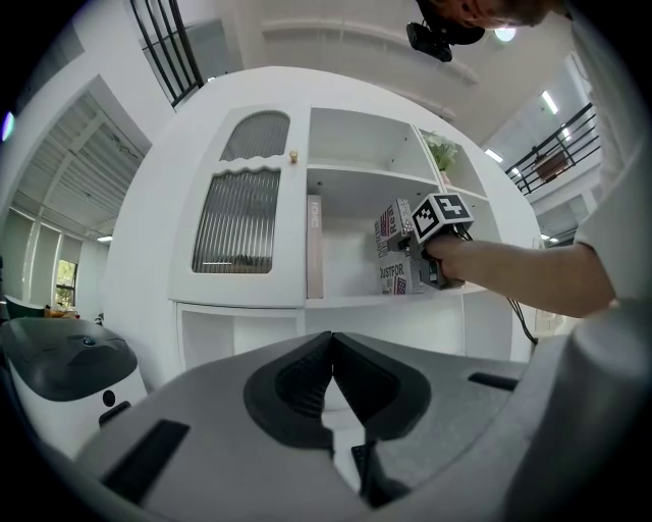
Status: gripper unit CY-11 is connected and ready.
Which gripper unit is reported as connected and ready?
CY-11
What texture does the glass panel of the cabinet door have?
The glass has a ribbed texture of vertical ridges.
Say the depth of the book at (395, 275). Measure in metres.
Roughly 0.400 m.
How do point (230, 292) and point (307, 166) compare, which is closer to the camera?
Point (230, 292).
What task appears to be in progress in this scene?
A person is using a hand-held gripper to place or remove an item in a white cabinet.
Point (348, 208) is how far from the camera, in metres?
Roughly 0.520 m.
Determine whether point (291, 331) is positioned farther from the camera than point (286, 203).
Yes.
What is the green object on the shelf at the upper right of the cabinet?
A plant
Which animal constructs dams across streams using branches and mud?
The beaver
